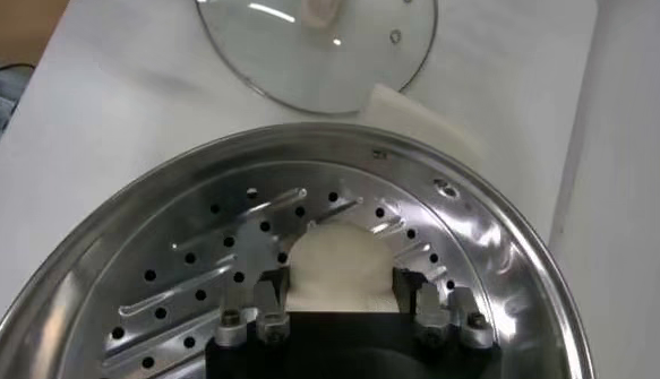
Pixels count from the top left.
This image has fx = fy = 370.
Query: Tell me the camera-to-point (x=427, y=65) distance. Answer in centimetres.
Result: Roughly 44.9 centimetres from the viewpoint.
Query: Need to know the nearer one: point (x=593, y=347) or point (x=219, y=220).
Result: Point (x=219, y=220) is in front.
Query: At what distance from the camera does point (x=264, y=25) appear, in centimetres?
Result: It's 40.2 centimetres away.
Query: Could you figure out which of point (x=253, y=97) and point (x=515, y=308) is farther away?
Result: Point (x=253, y=97), by depth.
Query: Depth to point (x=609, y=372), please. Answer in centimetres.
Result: About 36.1 centimetres from the camera.
